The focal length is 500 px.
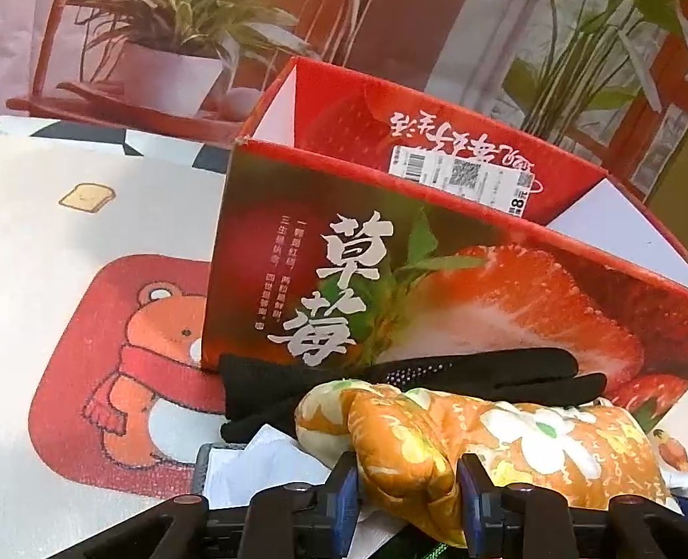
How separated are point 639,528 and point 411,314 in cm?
16.8

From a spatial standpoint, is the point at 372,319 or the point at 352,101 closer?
the point at 372,319

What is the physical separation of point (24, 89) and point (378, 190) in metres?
0.656

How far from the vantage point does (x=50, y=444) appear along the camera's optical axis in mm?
195

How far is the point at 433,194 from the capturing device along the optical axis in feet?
0.666

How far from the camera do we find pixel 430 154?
16.43 inches

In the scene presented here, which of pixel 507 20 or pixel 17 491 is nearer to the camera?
pixel 17 491

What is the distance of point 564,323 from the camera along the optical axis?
0.238m

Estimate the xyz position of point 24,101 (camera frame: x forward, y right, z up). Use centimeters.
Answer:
(58.6, -46.8, 27.1)

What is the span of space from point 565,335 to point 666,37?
0.587 m

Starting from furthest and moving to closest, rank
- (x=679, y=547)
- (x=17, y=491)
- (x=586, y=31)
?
(x=586, y=31) > (x=17, y=491) > (x=679, y=547)

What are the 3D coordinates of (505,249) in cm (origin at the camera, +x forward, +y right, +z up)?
(21.6, 7.2, 1.4)

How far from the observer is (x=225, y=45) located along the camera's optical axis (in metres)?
0.577

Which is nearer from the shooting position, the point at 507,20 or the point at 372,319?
the point at 372,319

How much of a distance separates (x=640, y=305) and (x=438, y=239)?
0.392 feet

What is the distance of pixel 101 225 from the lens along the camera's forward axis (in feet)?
1.121

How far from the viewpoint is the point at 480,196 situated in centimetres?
43.6

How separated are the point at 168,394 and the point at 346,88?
27.4 cm

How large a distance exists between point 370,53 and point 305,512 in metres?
0.600

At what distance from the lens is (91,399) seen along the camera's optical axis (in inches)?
8.79

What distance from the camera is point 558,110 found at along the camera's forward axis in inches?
24.52

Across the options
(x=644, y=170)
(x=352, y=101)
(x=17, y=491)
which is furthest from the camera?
(x=644, y=170)

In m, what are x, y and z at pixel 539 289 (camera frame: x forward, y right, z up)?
(0.227, 0.093, -0.003)
